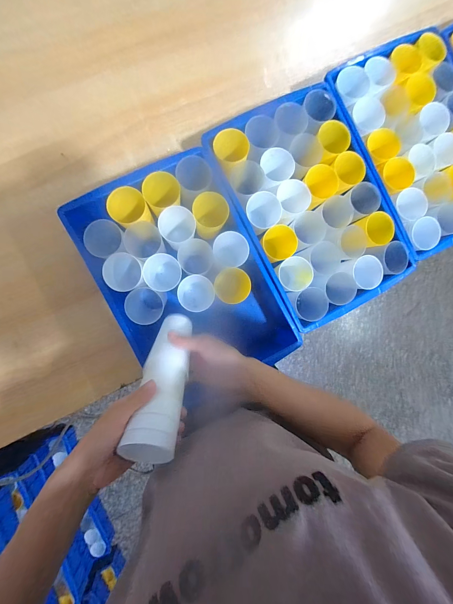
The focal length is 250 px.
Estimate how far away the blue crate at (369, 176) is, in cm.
49.4
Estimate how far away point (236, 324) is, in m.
0.423
